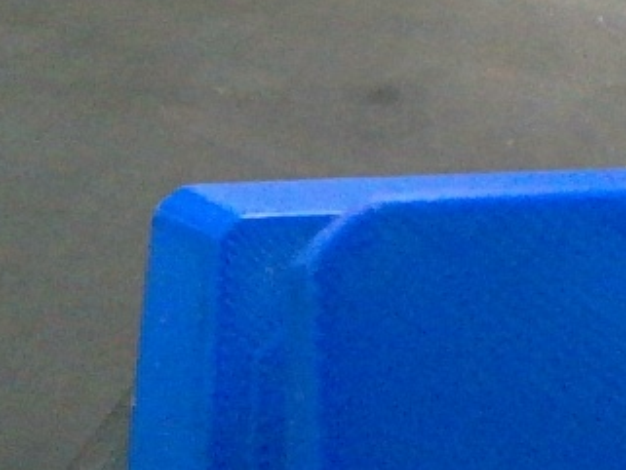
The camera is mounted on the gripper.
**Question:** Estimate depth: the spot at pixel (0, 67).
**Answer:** approximately 775 millimetres

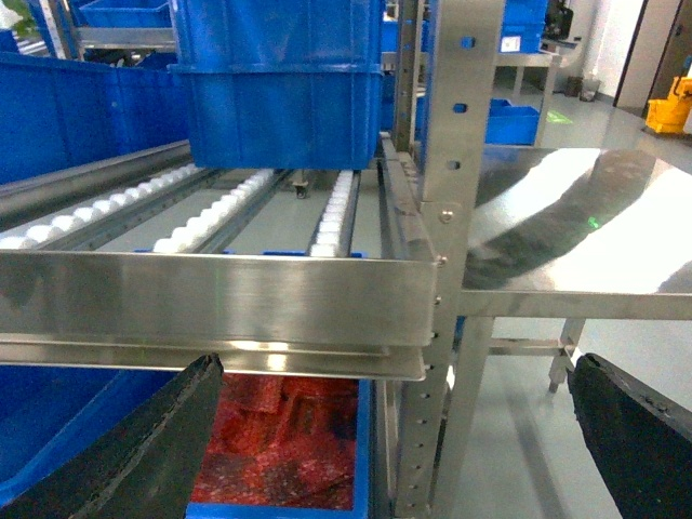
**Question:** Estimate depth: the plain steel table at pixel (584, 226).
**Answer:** approximately 663 millimetres

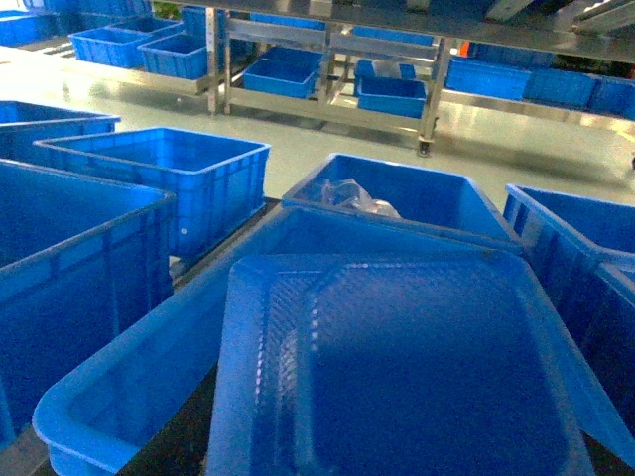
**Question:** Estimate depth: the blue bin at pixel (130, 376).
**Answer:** approximately 252 millimetres

